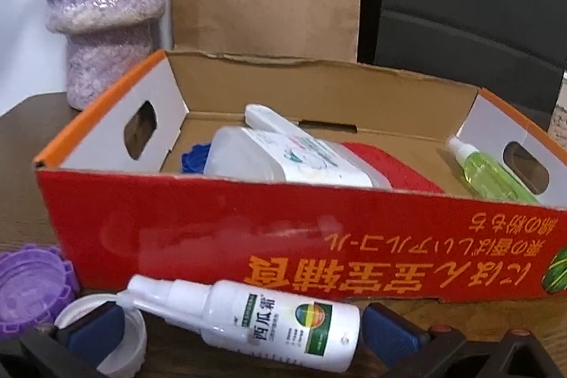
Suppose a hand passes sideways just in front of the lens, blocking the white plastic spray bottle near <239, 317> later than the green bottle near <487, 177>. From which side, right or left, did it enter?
right

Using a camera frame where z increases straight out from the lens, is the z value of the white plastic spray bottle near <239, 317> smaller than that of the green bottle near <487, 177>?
yes

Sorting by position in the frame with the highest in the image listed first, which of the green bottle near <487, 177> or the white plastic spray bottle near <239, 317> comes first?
the green bottle

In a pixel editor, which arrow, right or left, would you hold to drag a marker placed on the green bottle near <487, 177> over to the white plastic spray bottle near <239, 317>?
left

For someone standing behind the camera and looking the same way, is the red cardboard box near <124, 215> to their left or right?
left

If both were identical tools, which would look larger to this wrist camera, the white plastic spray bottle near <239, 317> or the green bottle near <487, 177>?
the white plastic spray bottle

